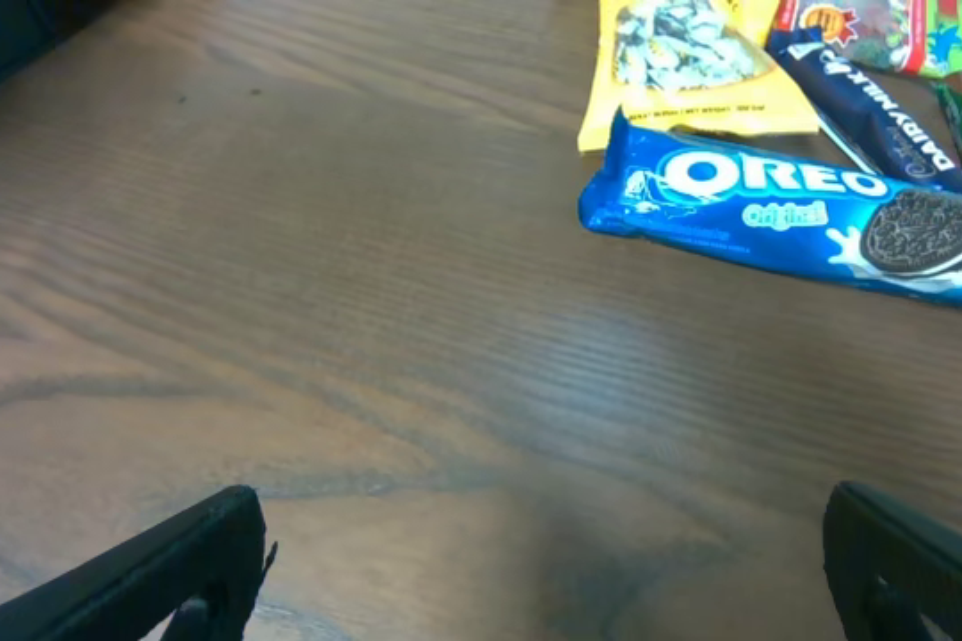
Checking: how far is the Oreo packet seen at 816,214 from my camera right now? -> ~229 mm.
which way to nudge the arm for the Oreo packet seen at 816,214, left or right -> Right.
Up or down in the image to point at the Oreo packet seen at 816,214? -> Up.
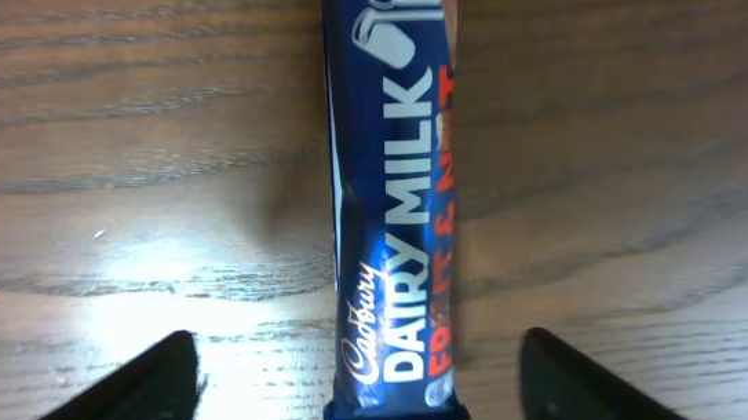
Checking: how far is the blue Cadbury Dairy Milk bar seen at 390,203 from my camera right now? -> ~94 mm.
Up or down in the image to point at the blue Cadbury Dairy Milk bar seen at 390,203? -> Up.
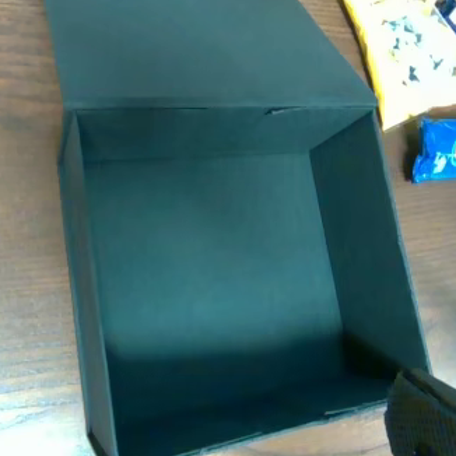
Checking: how far is the box seen at 214,272 from my camera right now? -> ~326 mm.
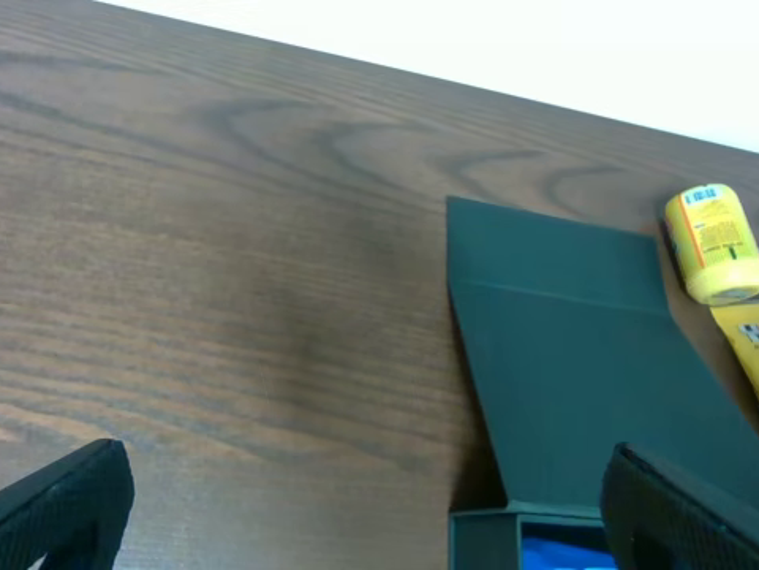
Checking: how far is the yellow tube seen at 717,243 from my camera right now? -> ~419 mm.
